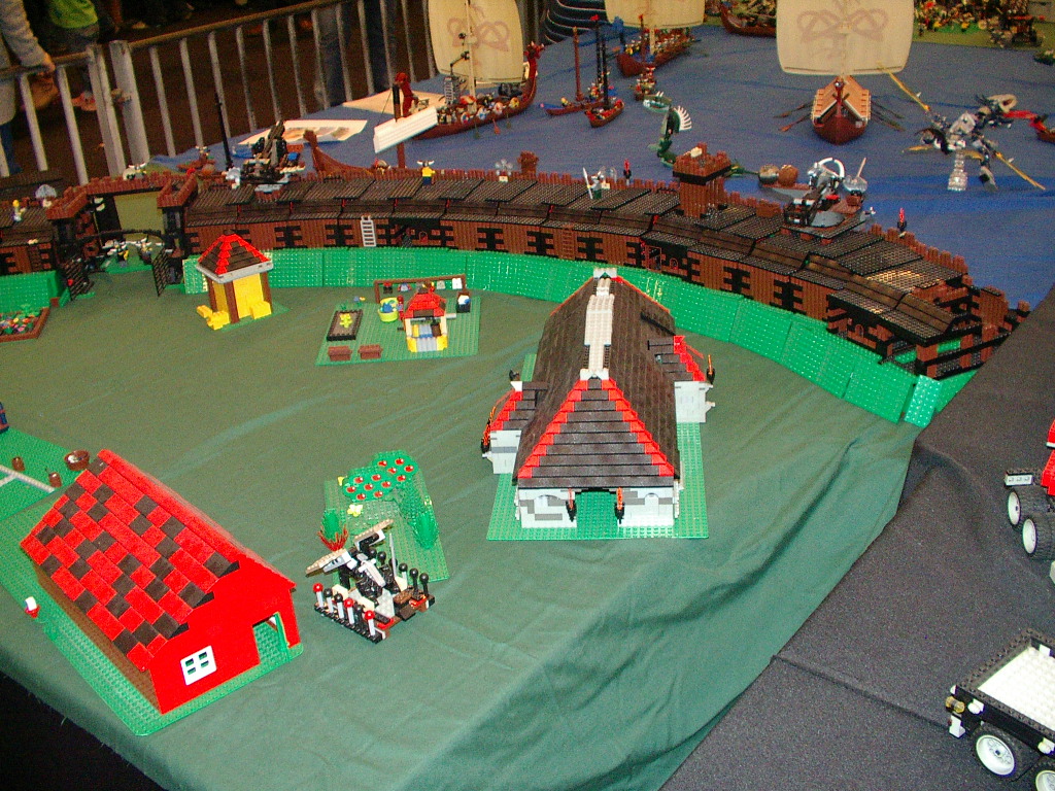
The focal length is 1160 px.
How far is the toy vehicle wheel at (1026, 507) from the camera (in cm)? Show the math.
Endpoints: (1015, 486), (1015, 528)
Real size ≈ 4.1 cm
Size in the image = 528 - 486 = 42 px
Distance = focal length · real size / size in the image = 1160 · 4.1 / 42 = 113.2 cm
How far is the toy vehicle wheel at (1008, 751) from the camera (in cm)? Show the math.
Endpoints: (975, 731), (1032, 765)
Real size ≈ 4.8 cm
Size in the image = √((1032 - 975)² + (765 - 731)²) = 66 px
Distance = focal length · real size / size in the image = 1160 · 4.8 / 66 = 84.4 cm
